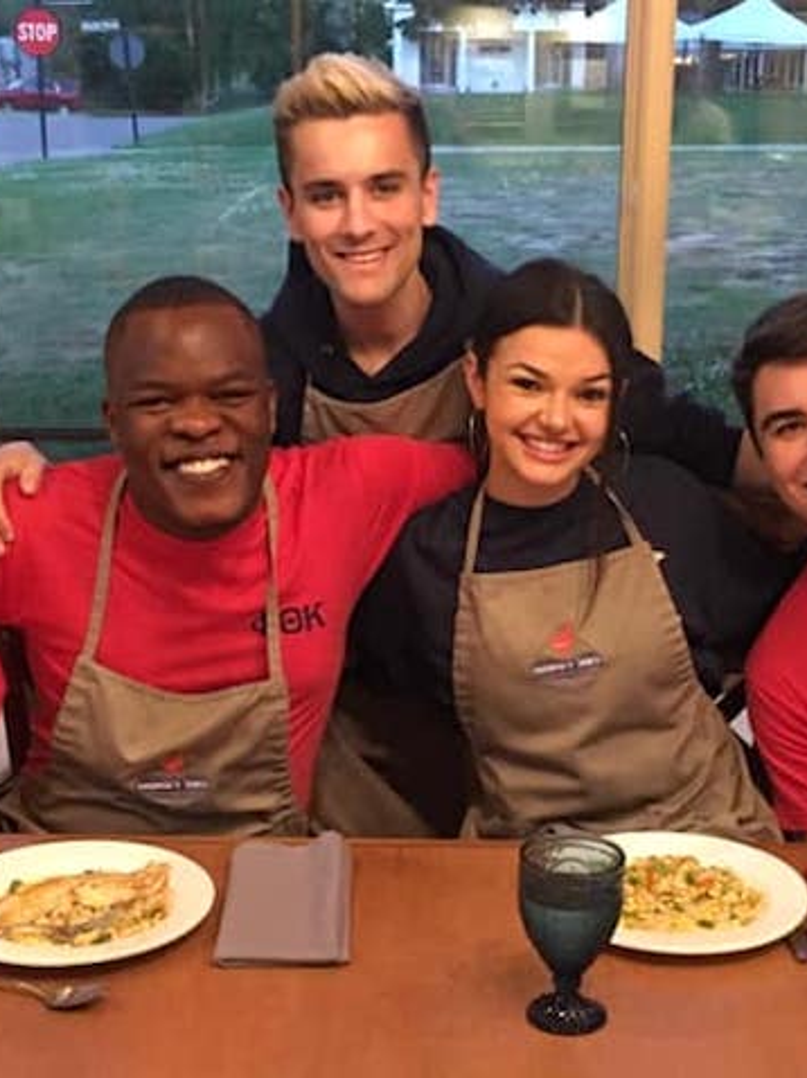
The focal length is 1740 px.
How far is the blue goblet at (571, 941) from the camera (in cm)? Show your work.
Edge pixels: (573, 829), (565, 1036)
Physical size ≈ 17.7 cm
Size in the image = √((573 − 565)² + (1036 − 829)²) = 207 px
Distance = focal length × physical size ÷ size in the image = 1740 × 17.7 ÷ 207 = 148.8 cm
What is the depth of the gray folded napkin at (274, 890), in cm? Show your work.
Edge pixels: (222, 899), (351, 899)
Physical size ≈ 12.6 cm
Size in the image = 351 − 222 = 129 px
Distance = focal length × physical size ÷ size in the image = 1740 × 12.6 ÷ 129 = 170.0 cm
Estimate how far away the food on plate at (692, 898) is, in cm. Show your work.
Edge pixels: (623, 894), (763, 894)
Physical size ≈ 13.8 cm
Size in the image = 763 − 623 = 140 px
Distance = focal length × physical size ÷ size in the image = 1740 × 13.8 ÷ 140 = 171.5 cm
